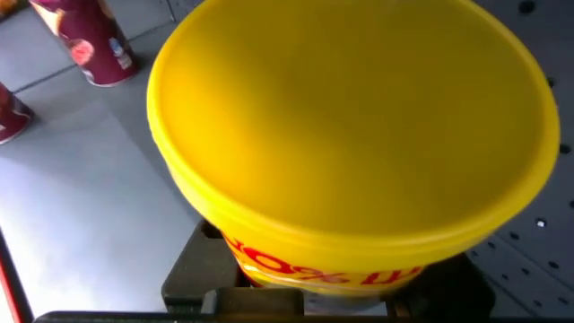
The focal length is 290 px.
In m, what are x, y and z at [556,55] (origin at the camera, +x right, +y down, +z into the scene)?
(0.121, -0.048, 0.129)

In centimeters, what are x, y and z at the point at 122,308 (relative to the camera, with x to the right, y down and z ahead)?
(-12.7, 11.4, 22.8)

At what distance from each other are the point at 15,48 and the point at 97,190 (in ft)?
0.993

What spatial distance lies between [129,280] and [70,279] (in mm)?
49

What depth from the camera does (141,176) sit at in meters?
0.294

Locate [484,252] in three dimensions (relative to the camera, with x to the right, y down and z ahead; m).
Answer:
(0.156, 0.071, 0.227)

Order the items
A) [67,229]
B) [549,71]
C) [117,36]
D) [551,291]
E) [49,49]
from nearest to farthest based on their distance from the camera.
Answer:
[549,71], [551,291], [67,229], [117,36], [49,49]

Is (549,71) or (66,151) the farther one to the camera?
(66,151)

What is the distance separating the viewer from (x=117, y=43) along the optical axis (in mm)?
324

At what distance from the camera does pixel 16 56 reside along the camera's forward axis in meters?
0.403

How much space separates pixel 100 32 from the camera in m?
0.303

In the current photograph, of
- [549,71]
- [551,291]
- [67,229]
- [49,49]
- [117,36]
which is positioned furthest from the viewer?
[49,49]

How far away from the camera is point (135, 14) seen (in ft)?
1.490

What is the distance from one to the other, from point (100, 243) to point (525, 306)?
352mm

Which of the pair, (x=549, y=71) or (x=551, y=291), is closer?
(x=549, y=71)

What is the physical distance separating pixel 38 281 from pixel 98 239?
0.051m

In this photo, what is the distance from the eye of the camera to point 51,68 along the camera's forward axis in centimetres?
38.8

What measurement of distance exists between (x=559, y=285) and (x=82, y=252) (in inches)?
14.30

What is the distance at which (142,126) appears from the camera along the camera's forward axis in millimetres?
330

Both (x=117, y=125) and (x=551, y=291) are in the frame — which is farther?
(x=117, y=125)

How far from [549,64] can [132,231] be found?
0.308m

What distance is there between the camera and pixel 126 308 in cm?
22.8

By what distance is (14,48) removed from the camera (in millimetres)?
412
